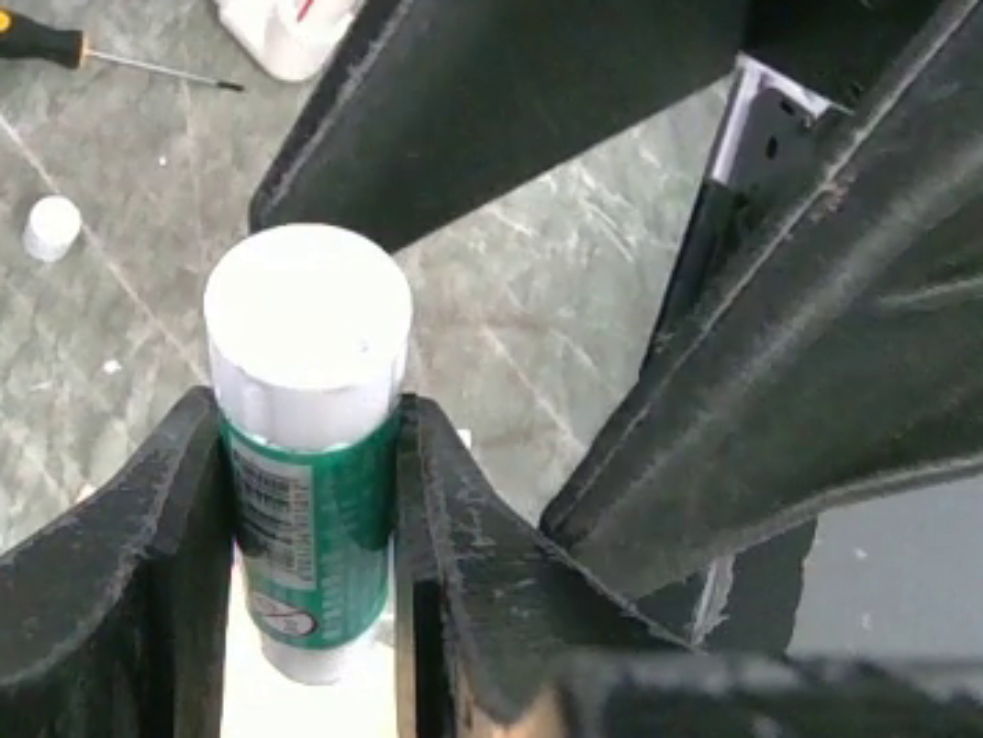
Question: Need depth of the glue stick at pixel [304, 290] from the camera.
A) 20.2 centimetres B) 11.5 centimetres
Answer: B

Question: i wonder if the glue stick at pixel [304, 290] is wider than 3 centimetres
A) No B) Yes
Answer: A

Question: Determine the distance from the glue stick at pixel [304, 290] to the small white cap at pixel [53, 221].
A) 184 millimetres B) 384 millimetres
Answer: B

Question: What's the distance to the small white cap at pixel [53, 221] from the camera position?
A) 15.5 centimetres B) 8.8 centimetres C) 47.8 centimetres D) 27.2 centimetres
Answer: C

